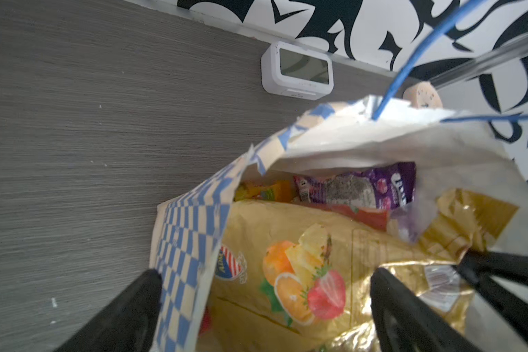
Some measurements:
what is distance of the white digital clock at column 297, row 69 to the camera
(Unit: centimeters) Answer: 41.2 cm
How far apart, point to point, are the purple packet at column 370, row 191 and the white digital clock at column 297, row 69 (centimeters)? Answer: 24.3 cm
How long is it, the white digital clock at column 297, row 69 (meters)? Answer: 0.144 m
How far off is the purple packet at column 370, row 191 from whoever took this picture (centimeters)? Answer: 26.1 cm
